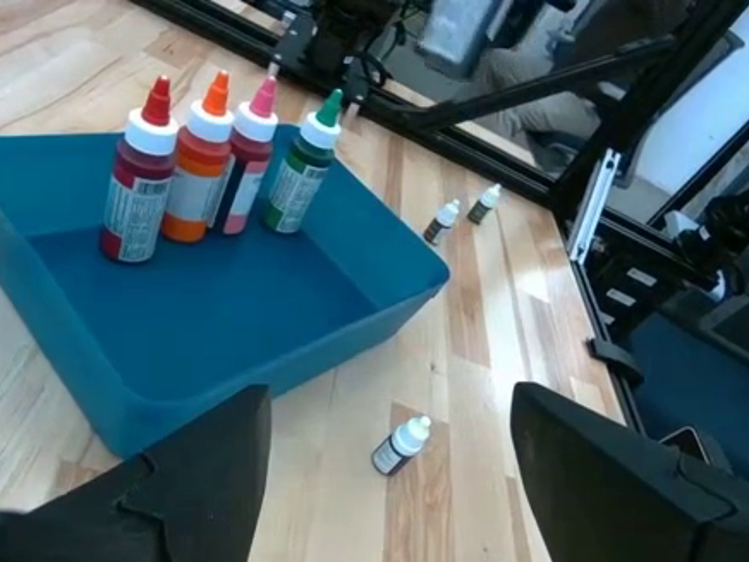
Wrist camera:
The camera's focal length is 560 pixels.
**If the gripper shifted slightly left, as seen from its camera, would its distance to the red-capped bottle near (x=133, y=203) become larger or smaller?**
smaller

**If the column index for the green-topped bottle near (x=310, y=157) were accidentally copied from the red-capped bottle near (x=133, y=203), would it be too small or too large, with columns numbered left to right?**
too small

